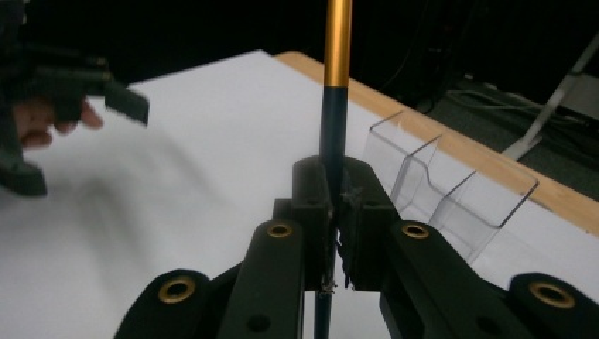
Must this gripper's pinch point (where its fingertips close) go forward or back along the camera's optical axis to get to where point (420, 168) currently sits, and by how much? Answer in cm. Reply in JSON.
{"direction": "forward", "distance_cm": 13.7}

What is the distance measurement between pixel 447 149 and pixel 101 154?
39.3 centimetres

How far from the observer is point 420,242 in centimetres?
6.7

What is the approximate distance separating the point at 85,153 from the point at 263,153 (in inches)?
8.63

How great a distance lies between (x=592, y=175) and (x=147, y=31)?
1940 millimetres

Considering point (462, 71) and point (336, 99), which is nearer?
point (336, 99)

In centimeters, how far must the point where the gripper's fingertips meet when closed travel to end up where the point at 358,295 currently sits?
18.9

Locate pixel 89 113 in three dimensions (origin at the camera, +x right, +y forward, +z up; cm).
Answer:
(-17.4, 25.3, 4.6)

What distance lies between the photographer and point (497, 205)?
0.263m

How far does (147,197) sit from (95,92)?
12.7 centimetres

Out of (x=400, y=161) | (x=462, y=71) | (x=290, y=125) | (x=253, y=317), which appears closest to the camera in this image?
(x=253, y=317)

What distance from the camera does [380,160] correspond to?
0.282 m

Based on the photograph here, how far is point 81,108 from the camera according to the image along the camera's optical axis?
24.6cm

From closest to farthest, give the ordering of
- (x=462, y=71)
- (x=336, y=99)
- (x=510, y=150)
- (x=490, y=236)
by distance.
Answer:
1. (x=336, y=99)
2. (x=490, y=236)
3. (x=510, y=150)
4. (x=462, y=71)

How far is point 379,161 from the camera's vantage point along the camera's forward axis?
0.932 ft

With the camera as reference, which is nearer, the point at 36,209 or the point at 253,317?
the point at 253,317

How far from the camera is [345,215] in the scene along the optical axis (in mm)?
85

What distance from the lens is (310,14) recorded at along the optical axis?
4.758 ft

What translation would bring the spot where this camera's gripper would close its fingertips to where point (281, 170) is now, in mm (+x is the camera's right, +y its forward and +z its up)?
(-30, 265, 5)

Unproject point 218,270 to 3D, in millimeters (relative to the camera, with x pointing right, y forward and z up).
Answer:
(-72, 275, -91)

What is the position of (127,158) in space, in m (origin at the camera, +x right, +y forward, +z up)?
(-0.210, 0.375, 0.013)

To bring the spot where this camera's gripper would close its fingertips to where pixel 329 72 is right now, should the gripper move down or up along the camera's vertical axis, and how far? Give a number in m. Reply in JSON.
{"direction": "up", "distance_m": 0.035}

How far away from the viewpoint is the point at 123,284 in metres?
0.260

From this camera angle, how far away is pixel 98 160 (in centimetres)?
37.0

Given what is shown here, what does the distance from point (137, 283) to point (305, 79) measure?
1.398ft

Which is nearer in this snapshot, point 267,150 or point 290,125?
point 267,150

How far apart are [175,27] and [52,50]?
90.9 centimetres
